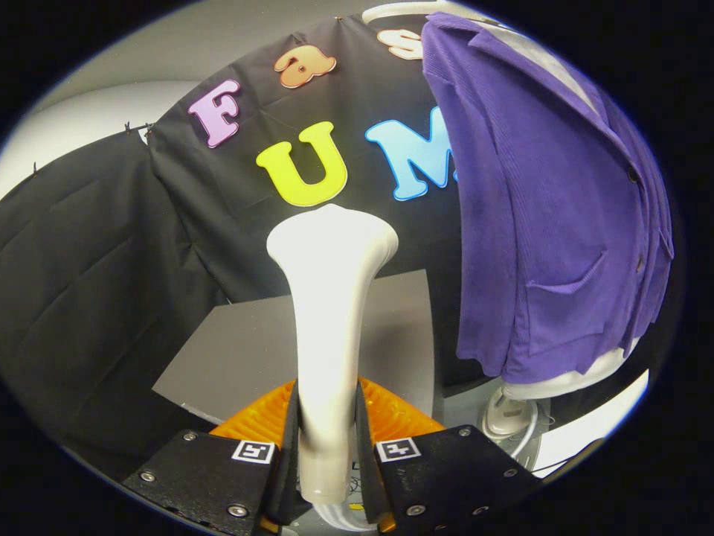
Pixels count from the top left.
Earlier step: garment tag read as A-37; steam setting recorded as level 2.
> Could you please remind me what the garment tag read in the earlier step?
The garment tag read A-37.
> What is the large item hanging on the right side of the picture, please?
A purple jacket
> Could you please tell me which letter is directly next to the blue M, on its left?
The yellow U is directly to the left of the blue M.
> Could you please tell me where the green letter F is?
The F is pink or purple, not green.
> How much further from the camera does pixel (294,362) appear to be than pixel (515,202)?
9.8 cm
